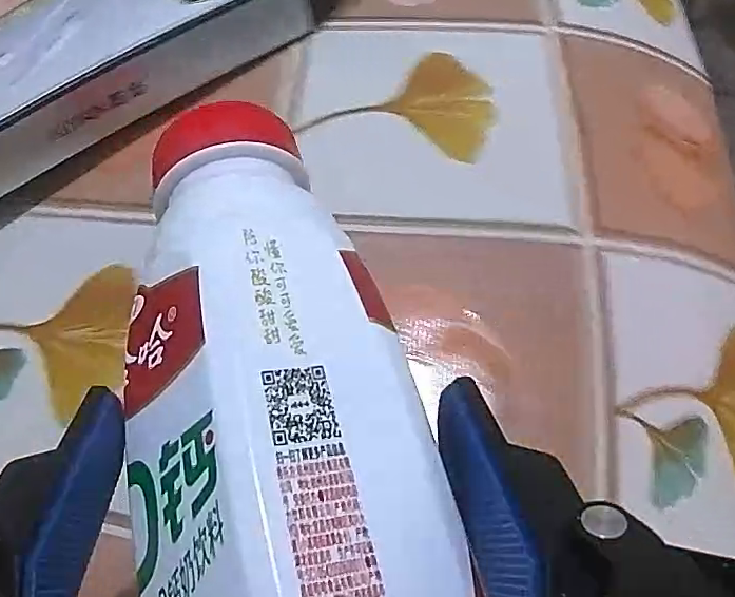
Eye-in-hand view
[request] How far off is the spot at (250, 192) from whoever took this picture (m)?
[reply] Roughly 0.132 m from the viewpoint.
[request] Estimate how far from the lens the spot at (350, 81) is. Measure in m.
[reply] Roughly 0.221 m.
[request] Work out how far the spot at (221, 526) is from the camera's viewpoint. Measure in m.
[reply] The spot at (221, 526) sits about 0.088 m away.
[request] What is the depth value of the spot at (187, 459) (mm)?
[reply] Looks like 97 mm.
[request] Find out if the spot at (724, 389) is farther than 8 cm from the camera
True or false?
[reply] True
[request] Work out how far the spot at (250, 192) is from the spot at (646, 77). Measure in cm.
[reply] Somewhere around 17.6 cm.
